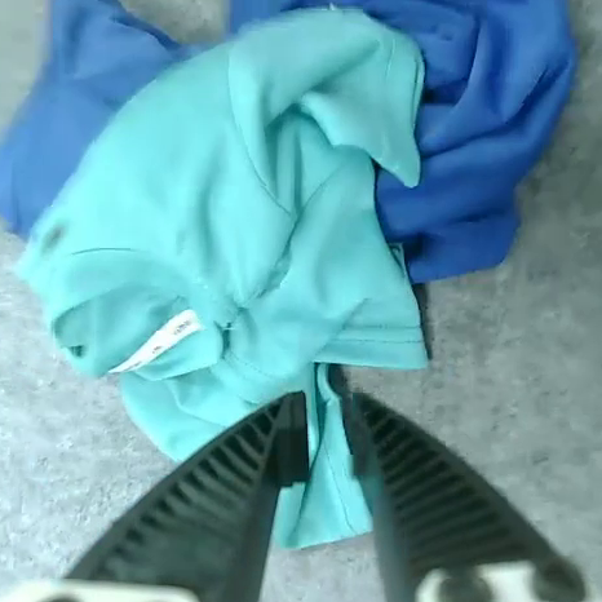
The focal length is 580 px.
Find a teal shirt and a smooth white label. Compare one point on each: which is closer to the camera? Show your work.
Teal shirt: pixel (217, 207), depth: about 19.7 cm
Smooth white label: pixel (185, 323), depth: about 22.4 cm
Comparison: 19.7 < 22.4
Answer: teal shirt
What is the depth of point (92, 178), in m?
0.204
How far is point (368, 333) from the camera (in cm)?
23.9
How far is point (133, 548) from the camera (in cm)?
8.5
